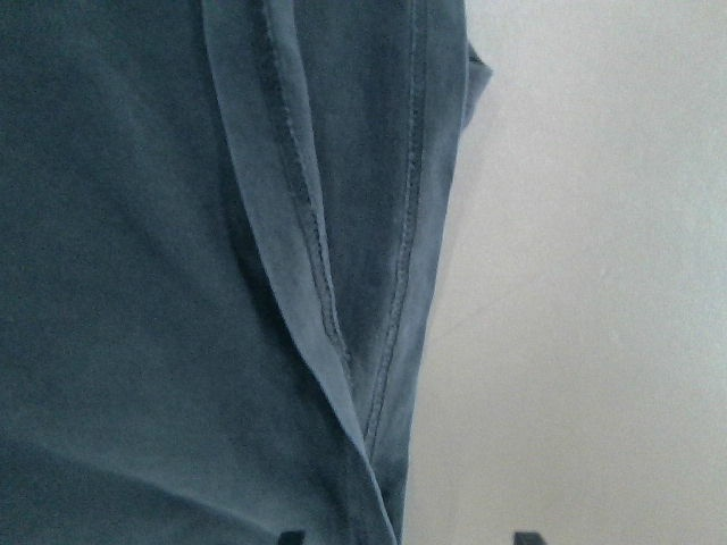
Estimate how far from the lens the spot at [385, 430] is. ~7.6 inches
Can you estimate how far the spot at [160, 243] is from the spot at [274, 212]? ~1.5 inches
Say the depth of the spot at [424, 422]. ~8.1 inches
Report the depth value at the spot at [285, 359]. ~7.1 inches
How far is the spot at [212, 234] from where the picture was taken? ~6.8 inches
